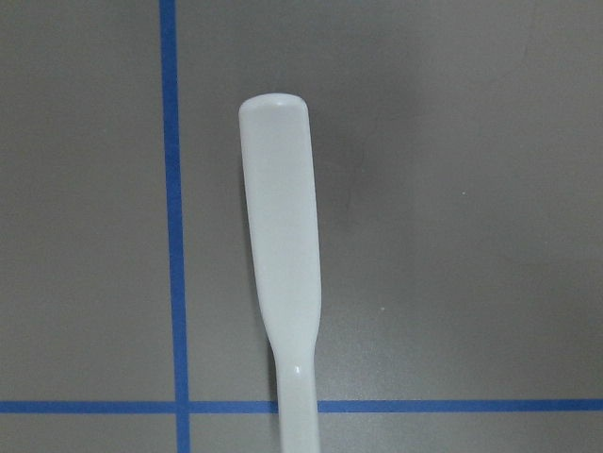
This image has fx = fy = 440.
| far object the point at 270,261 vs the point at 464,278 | the point at 464,278 |
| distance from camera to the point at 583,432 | 34 centimetres |
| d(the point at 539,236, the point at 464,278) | 6 centimetres |
